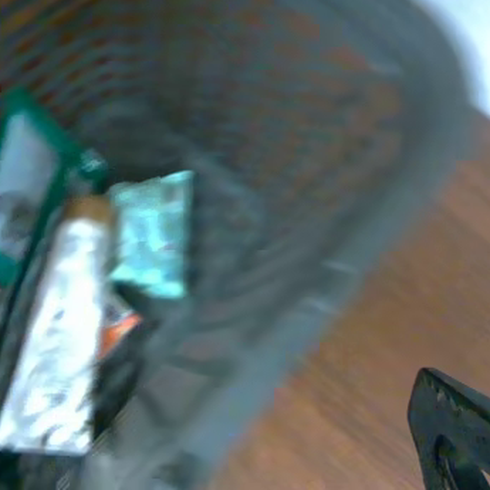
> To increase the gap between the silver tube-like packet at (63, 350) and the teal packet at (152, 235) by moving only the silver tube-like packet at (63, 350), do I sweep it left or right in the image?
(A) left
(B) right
A
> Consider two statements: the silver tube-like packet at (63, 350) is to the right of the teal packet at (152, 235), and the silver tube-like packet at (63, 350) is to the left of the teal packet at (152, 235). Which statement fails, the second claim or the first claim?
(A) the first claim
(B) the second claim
A
